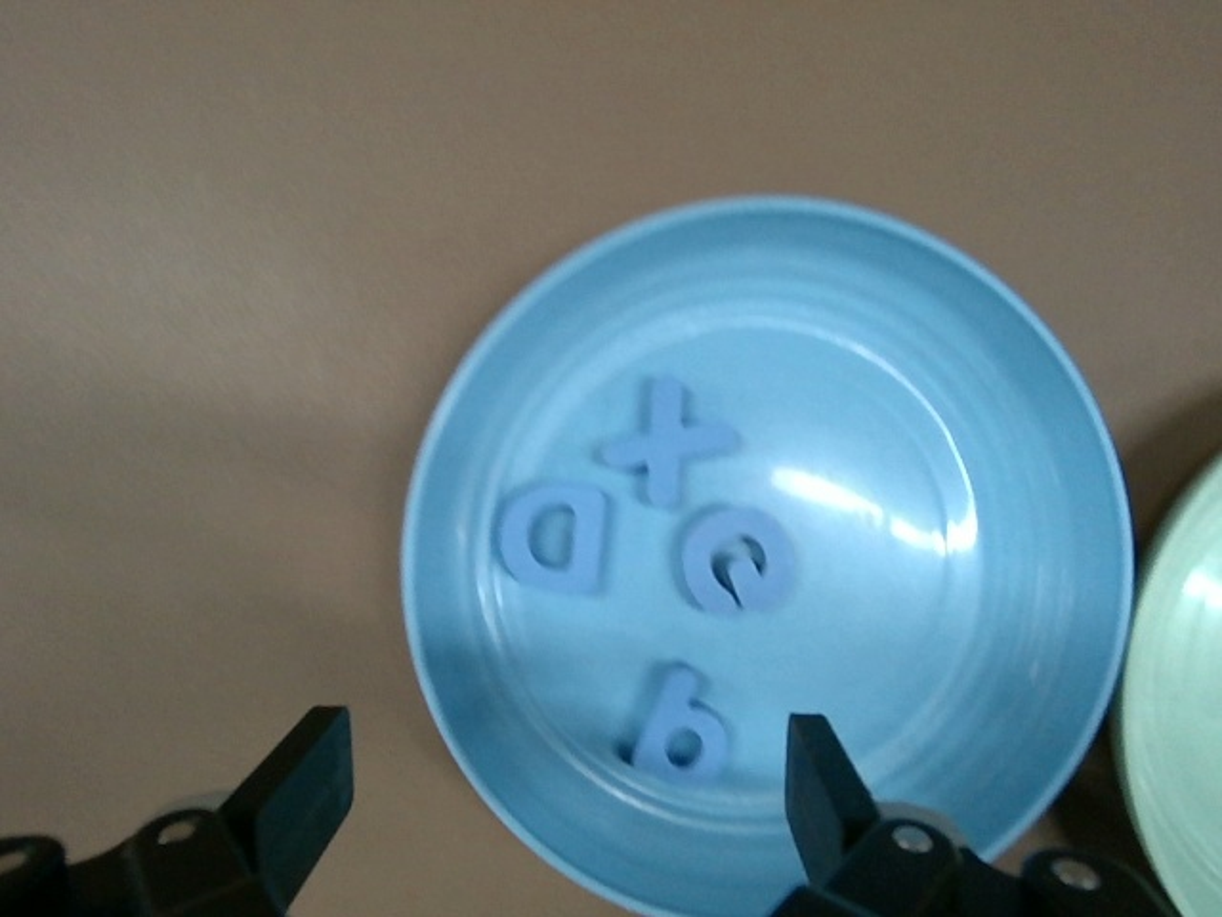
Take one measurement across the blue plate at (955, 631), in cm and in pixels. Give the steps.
Actual size ≈ 19.5 cm
Edge pixels: (408, 642), (1115, 463)
Size in pixels = √((1115 - 408)² + (642 - 463)²) = 729 px
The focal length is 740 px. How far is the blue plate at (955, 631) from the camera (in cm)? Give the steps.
Depth = focal length × actual size / size in pixels = 740 × 19.5 / 729 = 19.8 cm
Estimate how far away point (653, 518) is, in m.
0.215
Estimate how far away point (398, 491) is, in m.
0.219
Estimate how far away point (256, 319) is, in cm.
21.7
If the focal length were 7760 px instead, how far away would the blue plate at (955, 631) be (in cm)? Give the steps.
Depth = focal length × actual size / size in pixels = 7760 × 19.5 / 729 = 207.6 cm
